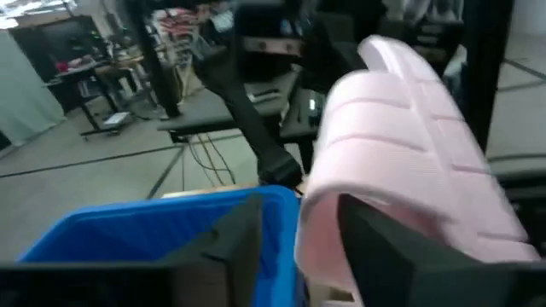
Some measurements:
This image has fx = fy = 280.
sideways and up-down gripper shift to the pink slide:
4 centimeters to the right / 2 centimeters up
